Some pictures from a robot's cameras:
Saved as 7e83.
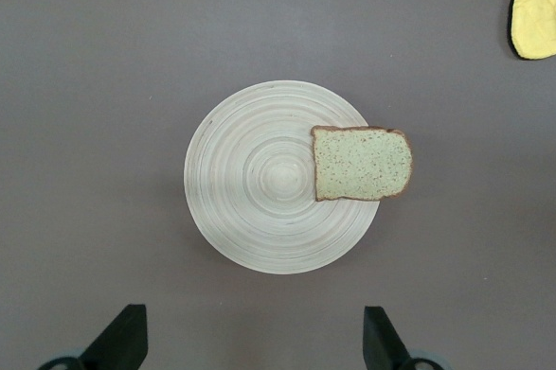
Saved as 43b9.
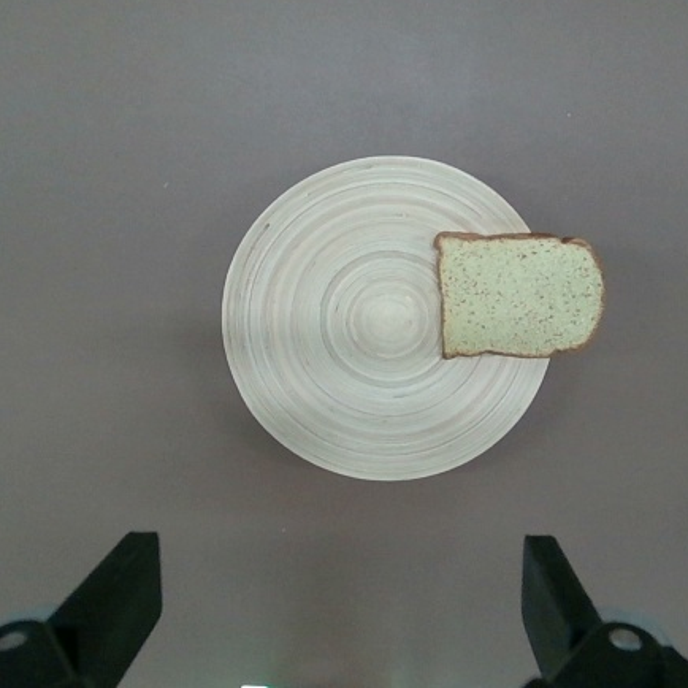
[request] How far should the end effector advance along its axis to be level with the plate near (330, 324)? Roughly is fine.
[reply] 417 mm
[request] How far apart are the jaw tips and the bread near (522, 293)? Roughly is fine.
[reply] 400 mm
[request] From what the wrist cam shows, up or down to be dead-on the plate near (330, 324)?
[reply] up
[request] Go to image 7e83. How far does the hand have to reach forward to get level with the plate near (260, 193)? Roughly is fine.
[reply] 421 mm
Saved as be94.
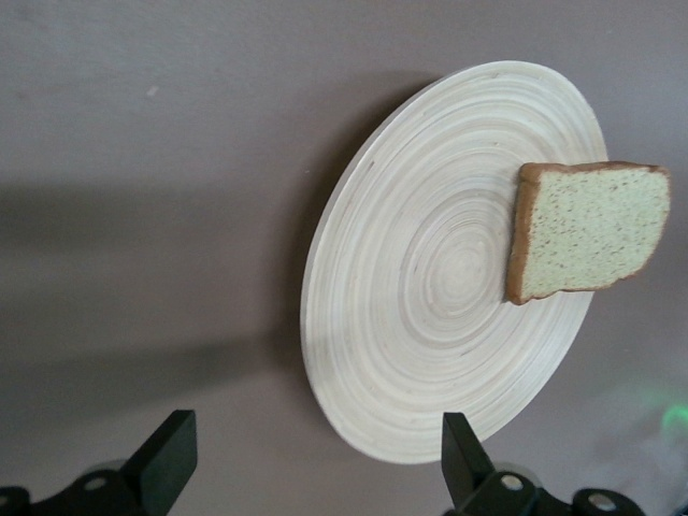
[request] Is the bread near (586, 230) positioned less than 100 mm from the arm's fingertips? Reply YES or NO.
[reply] NO
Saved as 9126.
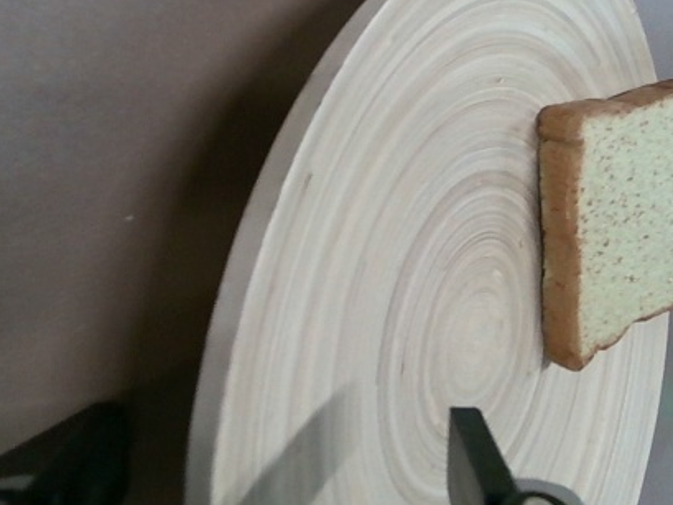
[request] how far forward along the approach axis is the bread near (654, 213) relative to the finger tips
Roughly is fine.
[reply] 123 mm
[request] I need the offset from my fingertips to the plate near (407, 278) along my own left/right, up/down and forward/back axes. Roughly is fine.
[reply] 35 mm right, 29 mm up, 42 mm forward
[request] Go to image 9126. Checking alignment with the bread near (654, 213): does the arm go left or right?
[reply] right
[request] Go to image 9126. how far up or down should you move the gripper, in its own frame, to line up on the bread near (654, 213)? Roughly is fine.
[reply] 40 mm up
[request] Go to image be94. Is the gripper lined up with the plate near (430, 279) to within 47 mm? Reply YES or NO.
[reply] NO
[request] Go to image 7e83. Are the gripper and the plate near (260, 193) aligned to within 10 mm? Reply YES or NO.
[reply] NO
